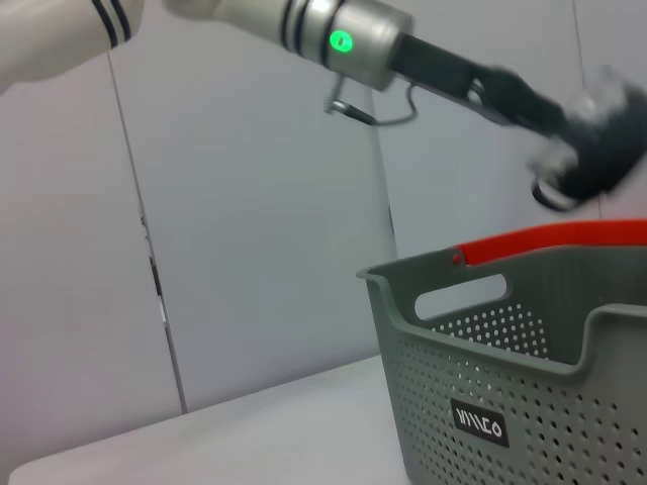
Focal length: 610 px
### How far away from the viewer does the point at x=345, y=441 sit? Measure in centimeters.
67.0

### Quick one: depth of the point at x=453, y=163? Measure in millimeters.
819

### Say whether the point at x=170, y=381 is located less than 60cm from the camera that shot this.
no

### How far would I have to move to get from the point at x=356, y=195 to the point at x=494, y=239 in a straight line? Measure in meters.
0.368

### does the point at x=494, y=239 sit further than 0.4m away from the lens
yes

